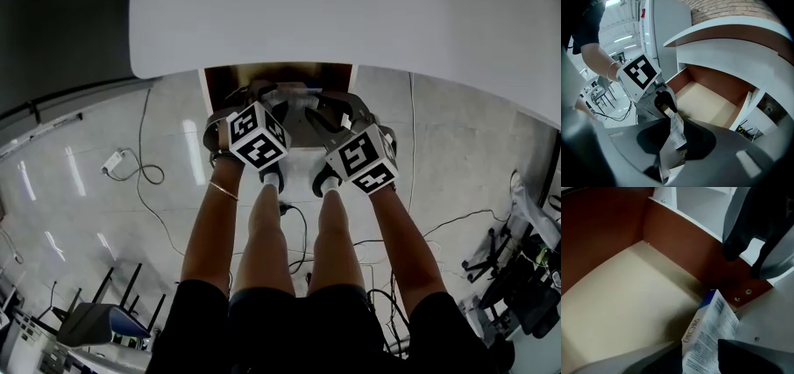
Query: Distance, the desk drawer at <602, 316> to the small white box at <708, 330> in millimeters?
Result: 160mm
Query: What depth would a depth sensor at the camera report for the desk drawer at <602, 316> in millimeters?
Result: 149mm
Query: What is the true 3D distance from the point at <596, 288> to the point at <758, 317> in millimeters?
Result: 270mm
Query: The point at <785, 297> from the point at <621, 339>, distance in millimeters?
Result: 242mm
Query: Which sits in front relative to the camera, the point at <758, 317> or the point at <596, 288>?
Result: The point at <758, 317>
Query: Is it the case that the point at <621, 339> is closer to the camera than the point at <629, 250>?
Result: Yes
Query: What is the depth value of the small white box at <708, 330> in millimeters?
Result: 134mm
